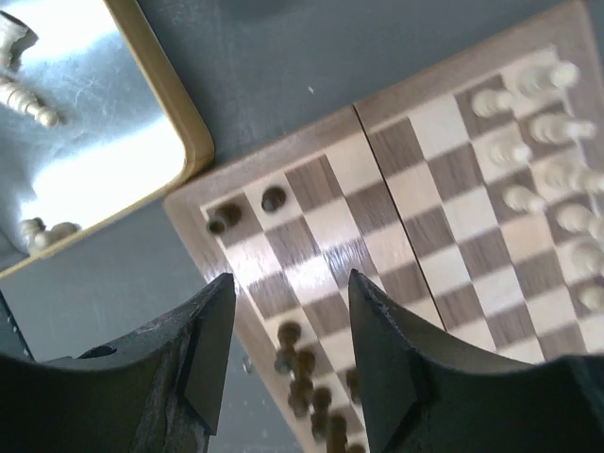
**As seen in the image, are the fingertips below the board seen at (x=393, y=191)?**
yes

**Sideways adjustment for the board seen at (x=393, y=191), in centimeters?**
6.4 right

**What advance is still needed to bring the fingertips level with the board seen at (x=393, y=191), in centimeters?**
9.5

